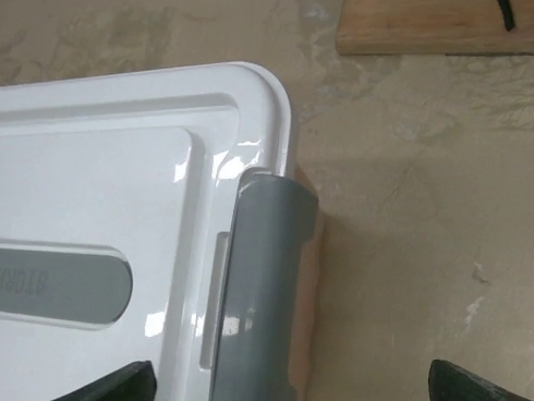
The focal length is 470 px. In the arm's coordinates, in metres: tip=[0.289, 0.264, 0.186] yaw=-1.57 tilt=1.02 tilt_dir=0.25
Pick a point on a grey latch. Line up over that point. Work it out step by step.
Grey latch: at (254, 395)
Spot straight below the gripper: (388, 370)
Offset right in the picture ≈ -0.024 m
Offset up in the picture ≈ -0.008 m
Picture right, in the arm's axes = (cos(yaw), sin(yaw)) = (cos(-1.57), sin(-1.57)) = (0.001, -1.000)
Picture up, in the arm's axes = (-sin(yaw), cos(yaw)) = (1.000, 0.001)
Move = offset right × picture right + offset up × picture up = -0.024 × (0.001, -1.000) + (-0.008) × (1.000, 0.001) = (-0.008, 0.024) m
Goal = tip + move = (0.289, 0.264) + (-0.008, 0.024) = (0.281, 0.288) m
Length of the move = √((-0.008)² + 0.024²) = 0.025 m
Lined up to begin with (within 0.02 m)? 0.025 ≥ 0.02, so no
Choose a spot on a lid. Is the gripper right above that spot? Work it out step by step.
Lid: at (48, 195)
Spot straight below the gripper: (388, 370)
Offset right in the picture ≈ -0.132 m
Offset up in the picture ≈ 0.083 m
Picture right, in the arm's axes = (cos(yaw), sin(yaw)) = (cos(-1.57), sin(-1.57)) = (0.001, -1.000)
Picture up, in the arm's axes = (-sin(yaw), cos(yaw)) = (1.000, 0.001)
Move = offset right × picture right + offset up × picture up = -0.132 × (0.001, -1.000) + 0.083 × (1.000, 0.001) = (0.083, 0.132) m
Goal = tip + move = (0.289, 0.264) + (0.083, 0.132) = (0.372, 0.396) m
Length of the move = √(0.083² + 0.132²) = 0.156 m
Lined up (within 0.02 m)? 0.156 ≥ 0.02, so no
